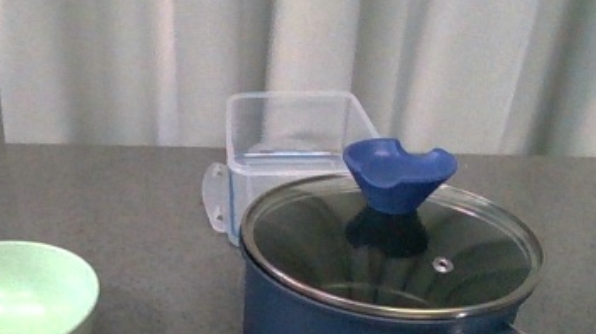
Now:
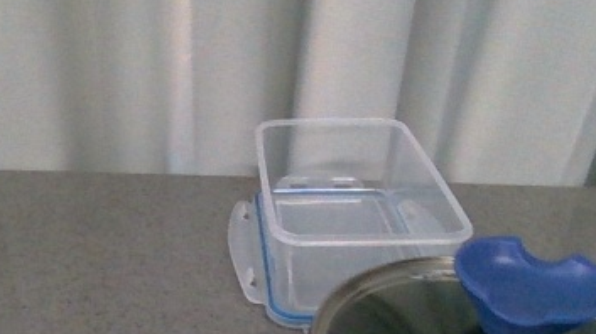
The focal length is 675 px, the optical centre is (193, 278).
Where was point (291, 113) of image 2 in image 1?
[261, 90]
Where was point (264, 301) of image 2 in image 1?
[227, 229]
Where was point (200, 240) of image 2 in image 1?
[180, 192]
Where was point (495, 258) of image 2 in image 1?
[376, 152]
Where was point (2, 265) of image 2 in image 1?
[13, 209]
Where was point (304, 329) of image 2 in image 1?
hidden
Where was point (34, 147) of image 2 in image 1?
[42, 123]
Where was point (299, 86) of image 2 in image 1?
[268, 68]
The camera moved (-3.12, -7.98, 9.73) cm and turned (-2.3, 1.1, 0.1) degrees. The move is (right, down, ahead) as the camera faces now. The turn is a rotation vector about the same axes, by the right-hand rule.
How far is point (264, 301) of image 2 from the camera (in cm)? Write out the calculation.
Match in image 1: (227, 229)
Lens distortion: small
Corrected for the turn = (227, 229) rotated by (2.3, -1.1, -0.1) degrees = (214, 202)
Shift in y = 202 - 301 = -99 px
Pixels from centre = 202 - 278 = -76 px
Depth = (focal length * move down - pixels from centre * move ahead) / shift = (675 * (-7.98) - (-76) * 9.73) / (-99) = (-5386.5 - (-739.48)) / (-99) = -4647.02 / (-99) = 46.9 cm
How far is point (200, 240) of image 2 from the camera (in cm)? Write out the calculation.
Match in image 1: (180, 192)
Lens distortion: small
Corrected for the turn = (180, 192) rotated by (2.3, -1.1, -0.1) degrees = (167, 164)
Shift in y = 164 - 240 = -76 px
Pixels from centre = 164 - 278 = -114 px
Depth = (focal length * move down - pixels from centre * move ahead) / shift = (675 * (-7.98) - (-114) * 9.73) / (-76) = (-5386.5 - (-1109.22)) / (-76) = -4277.28 / (-76) = 56.3 cm
